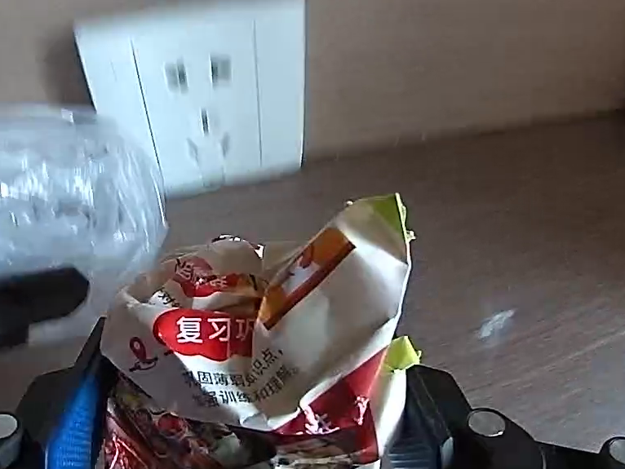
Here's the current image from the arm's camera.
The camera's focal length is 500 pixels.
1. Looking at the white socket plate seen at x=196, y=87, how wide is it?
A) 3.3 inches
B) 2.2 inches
A
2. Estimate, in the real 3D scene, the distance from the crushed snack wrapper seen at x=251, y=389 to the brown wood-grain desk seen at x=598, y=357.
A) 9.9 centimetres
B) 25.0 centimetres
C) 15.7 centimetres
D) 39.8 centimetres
C
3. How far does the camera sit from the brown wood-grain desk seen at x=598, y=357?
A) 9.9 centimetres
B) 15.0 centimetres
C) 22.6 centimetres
B
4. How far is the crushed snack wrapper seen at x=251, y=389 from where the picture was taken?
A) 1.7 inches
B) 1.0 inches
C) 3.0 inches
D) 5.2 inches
C
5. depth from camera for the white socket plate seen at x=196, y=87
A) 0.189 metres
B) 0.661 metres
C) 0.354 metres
A
